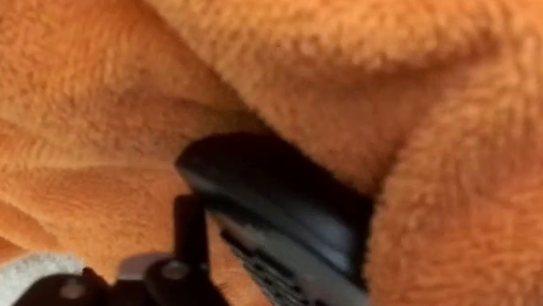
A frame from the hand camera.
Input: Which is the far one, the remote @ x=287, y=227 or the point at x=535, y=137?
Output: The remote @ x=287, y=227
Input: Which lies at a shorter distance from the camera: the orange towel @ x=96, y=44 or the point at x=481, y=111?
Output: The point at x=481, y=111
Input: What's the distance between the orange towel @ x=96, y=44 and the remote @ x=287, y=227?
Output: Around 49 millimetres
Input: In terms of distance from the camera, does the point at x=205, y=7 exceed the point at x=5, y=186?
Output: No
